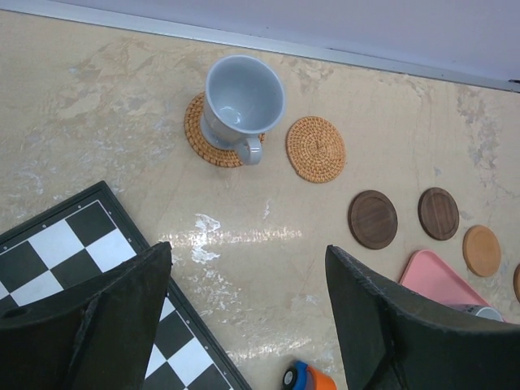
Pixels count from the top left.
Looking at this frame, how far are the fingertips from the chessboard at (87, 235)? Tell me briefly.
roughly 9.6 inches
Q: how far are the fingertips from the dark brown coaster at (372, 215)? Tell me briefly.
Looks like 14.6 inches.
